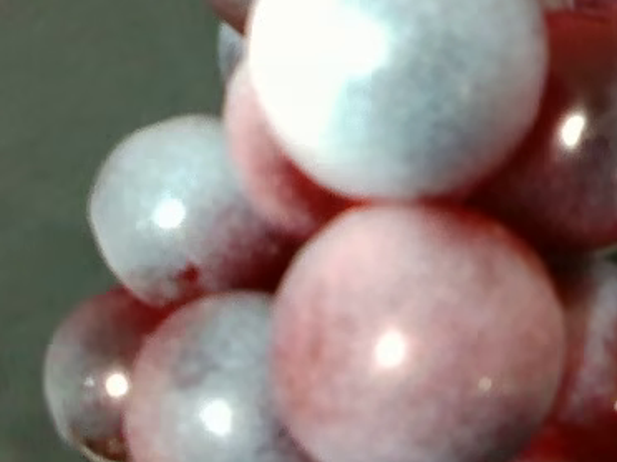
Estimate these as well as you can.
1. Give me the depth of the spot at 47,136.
roughly 0.340 metres
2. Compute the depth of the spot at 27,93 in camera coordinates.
roughly 0.339 metres
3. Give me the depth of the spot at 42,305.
roughly 0.345 metres
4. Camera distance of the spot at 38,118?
roughly 0.340 metres
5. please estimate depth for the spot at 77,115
roughly 0.340 metres
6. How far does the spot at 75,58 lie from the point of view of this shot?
roughly 0.338 metres
